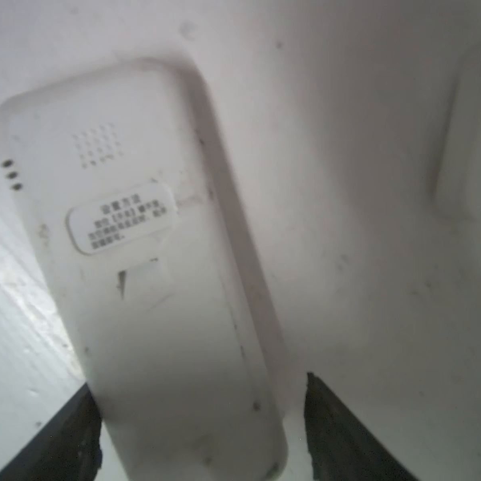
Question: To centre the remote, which direction would be productive to pan, right or left?
1. left
2. right
Answer: 1

Question: Would the remote be in the half of this photo touching the neighbouring image if the neighbour went on the left?
1. yes
2. no
Answer: 1

